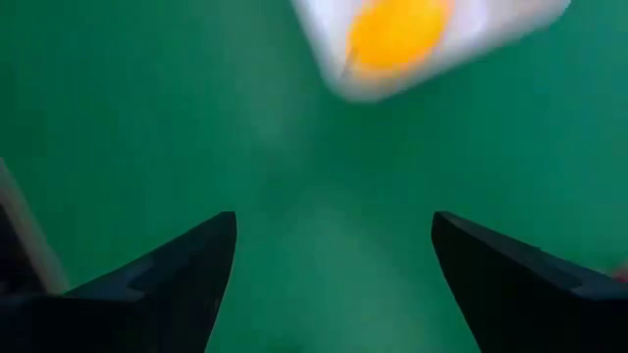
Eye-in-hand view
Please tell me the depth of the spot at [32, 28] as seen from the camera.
25.3 cm
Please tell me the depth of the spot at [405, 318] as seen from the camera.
27.8 cm
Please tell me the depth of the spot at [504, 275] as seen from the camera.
7.6 cm
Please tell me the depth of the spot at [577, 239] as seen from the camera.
25.6 cm
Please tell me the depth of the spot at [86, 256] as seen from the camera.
28.5 cm
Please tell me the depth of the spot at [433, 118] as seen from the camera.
24.8 cm
